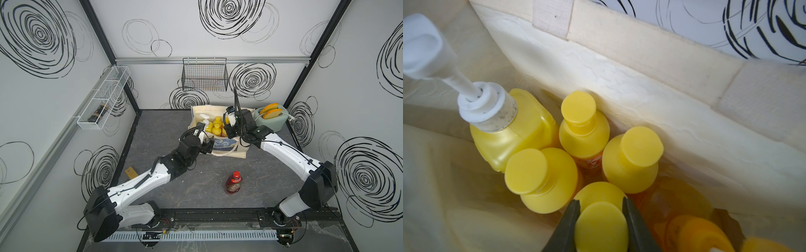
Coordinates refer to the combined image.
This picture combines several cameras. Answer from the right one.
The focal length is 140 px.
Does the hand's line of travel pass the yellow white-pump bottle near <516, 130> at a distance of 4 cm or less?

no

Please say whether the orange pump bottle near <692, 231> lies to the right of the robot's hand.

yes

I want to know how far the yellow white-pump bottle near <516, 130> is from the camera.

12.4 cm

